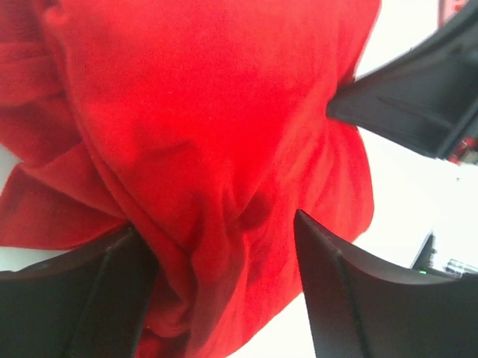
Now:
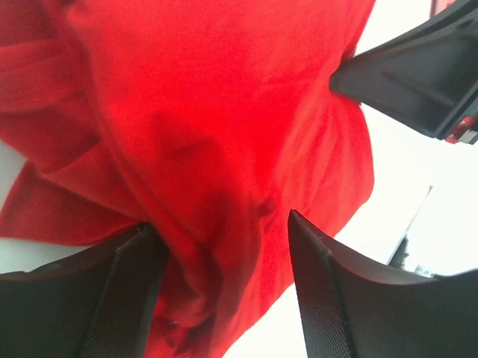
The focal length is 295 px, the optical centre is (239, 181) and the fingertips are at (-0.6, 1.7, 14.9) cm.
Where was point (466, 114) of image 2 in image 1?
[467, 135]
